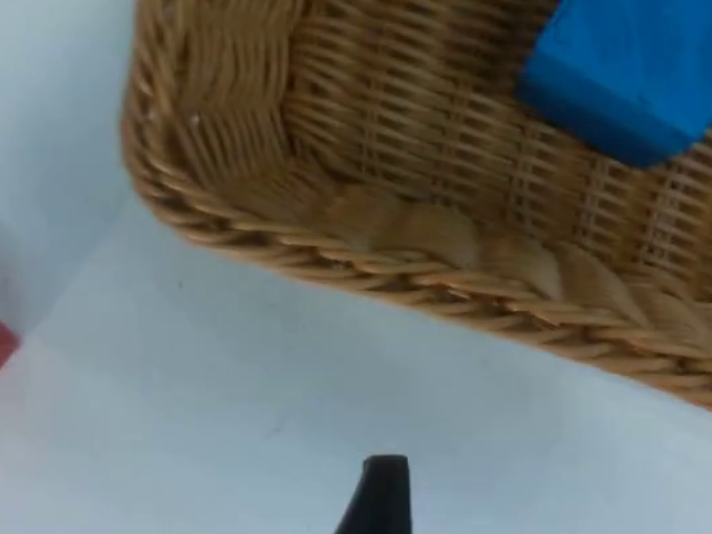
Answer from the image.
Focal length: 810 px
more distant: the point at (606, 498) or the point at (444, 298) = the point at (606, 498)
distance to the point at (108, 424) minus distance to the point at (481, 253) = 5 centimeters
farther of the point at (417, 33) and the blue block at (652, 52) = the point at (417, 33)
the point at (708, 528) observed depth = 28 centimeters
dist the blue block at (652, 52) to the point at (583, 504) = 15 centimeters
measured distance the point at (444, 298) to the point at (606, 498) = 11 centimeters
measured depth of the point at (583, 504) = 28 centimeters
